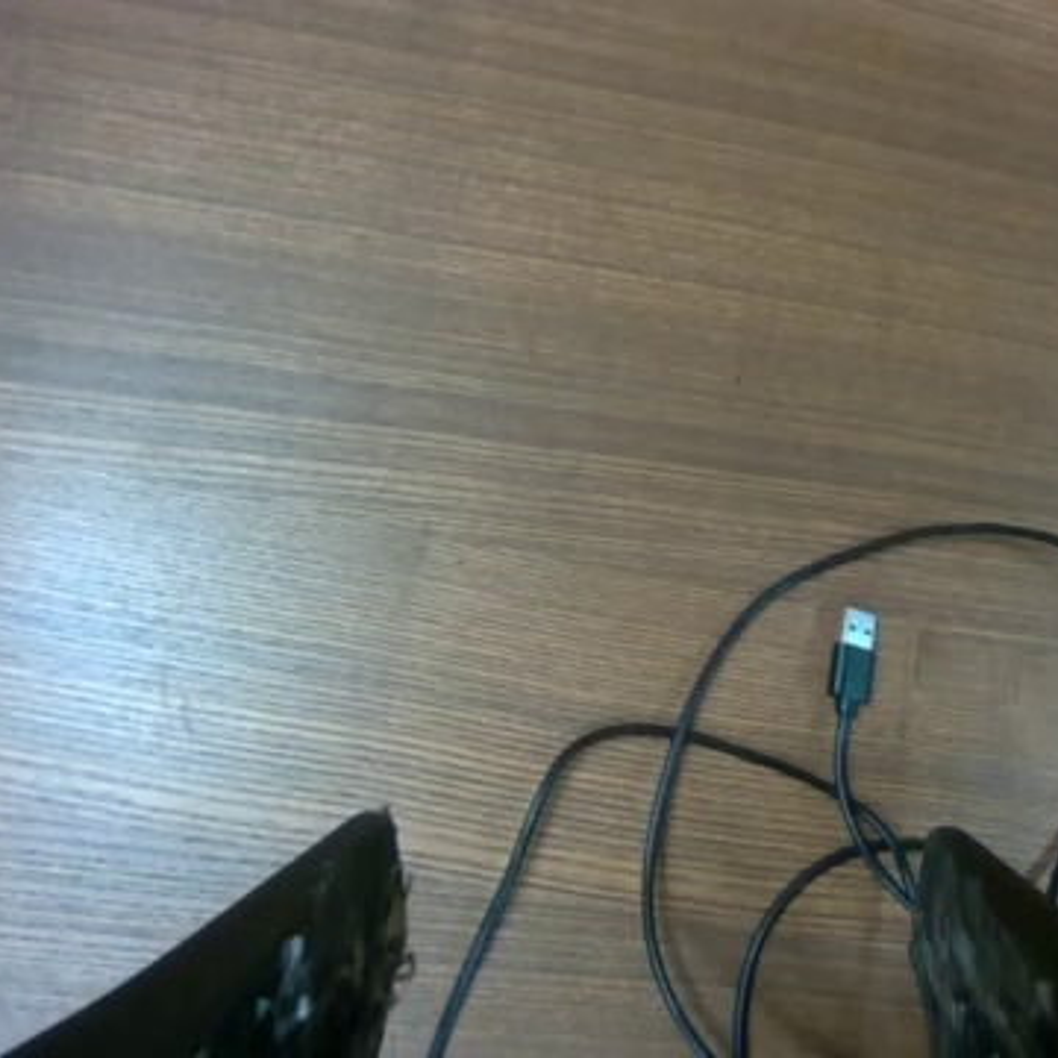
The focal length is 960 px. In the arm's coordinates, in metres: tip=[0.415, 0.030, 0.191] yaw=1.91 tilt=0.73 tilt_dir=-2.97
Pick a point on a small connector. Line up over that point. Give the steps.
Small connector: at (856, 650)
Where the gripper would land: (570, 814)
Gap right in the picture ≈ 0.091 m
Gap up in the picture ≈ 0.052 m
Picture right, in the arm's axes = (cos(yaw), sin(yaw)) = (cos(1.91), sin(1.91)) = (-0.333, 0.943)
Picture up, in the arm's axes = (-sin(yaw), cos(yaw)) = (-0.943, -0.333)
Move = gap right * picture right + gap up * picture up = 0.091 * (-0.333, 0.943) + 0.052 * (-0.943, -0.333) = (-0.079, 0.068) m
Goal = tip + move = (0.415, 0.030) + (-0.079, 0.068) = (0.336, 0.098) m
Length of the move = sqrt((-0.079)^2 + 0.068^2) = 0.104 m
Already lined up (within 0.02 m)? 0.104 >= 0.02, so no
